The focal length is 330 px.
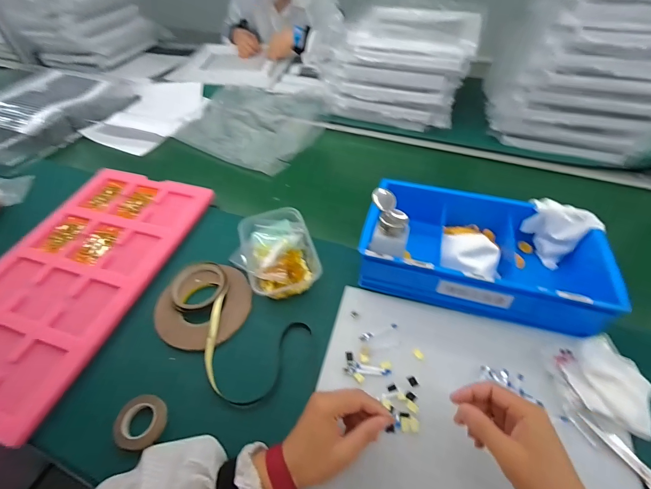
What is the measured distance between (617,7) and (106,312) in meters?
1.036

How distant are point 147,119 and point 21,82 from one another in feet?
1.206

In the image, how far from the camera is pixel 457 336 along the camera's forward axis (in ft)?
1.568

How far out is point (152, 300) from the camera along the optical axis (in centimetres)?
57.5

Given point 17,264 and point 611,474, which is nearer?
point 611,474

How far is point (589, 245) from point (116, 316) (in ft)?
2.509

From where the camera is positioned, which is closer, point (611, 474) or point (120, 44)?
point (611, 474)

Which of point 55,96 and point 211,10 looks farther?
point 211,10

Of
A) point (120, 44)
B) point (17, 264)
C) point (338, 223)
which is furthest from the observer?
point (120, 44)

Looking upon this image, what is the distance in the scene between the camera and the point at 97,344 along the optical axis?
51.1cm

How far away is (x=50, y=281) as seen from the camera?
22.98 inches

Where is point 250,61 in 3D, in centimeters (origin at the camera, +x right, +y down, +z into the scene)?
(-26.4, -64.2, 115.4)

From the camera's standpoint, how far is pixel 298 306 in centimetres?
53.2

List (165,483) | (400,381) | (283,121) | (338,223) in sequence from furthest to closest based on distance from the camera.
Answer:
(338,223), (283,121), (400,381), (165,483)

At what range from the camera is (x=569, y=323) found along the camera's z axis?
0.455m

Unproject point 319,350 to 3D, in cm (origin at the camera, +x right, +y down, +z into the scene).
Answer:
(-0.8, 15.5, 48.1)

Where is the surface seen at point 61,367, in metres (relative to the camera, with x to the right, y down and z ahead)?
(-0.389, 0.180, 0.483)

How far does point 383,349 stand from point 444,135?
24.67 inches

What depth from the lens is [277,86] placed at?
1.059m

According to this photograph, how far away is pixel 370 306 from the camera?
1.702 ft

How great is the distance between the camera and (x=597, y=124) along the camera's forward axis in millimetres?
693

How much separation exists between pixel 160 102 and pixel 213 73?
20.6cm

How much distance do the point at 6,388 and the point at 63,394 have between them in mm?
84
